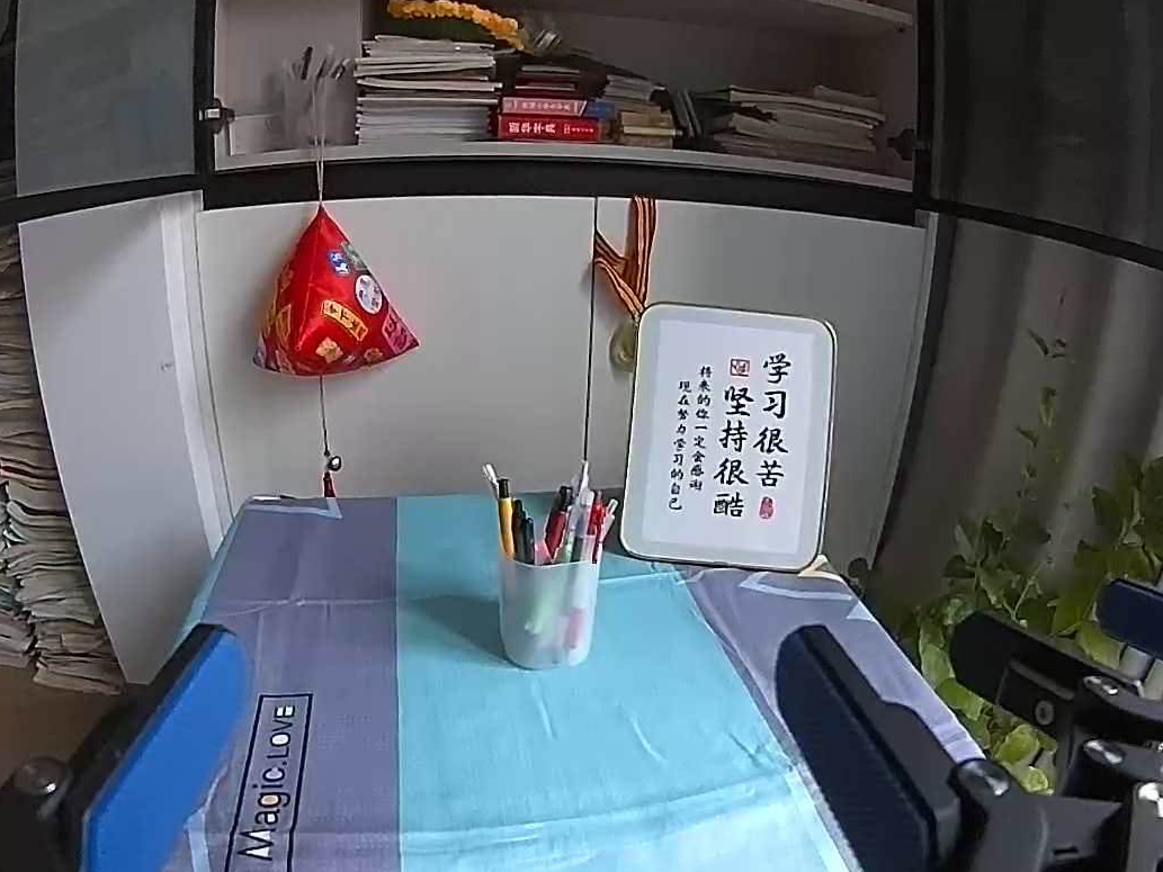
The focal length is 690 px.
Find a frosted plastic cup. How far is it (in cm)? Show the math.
Pixel: (544, 602)
Endpoints: (500, 611), (593, 616)
Apparent size = √((593 - 500)² + (616 - 611)²) = 93 px
Real size ≈ 6.7 cm
Depth = focal length × real size / apparent size = 690 × 6.7 / 93 = 49.7 cm
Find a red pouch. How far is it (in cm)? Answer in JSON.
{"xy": [331, 317], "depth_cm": 73.3}
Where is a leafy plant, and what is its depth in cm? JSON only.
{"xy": [1007, 572], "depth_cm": 62.4}
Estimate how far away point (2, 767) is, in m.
0.861
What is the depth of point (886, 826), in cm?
7.1
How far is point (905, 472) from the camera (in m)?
1.060
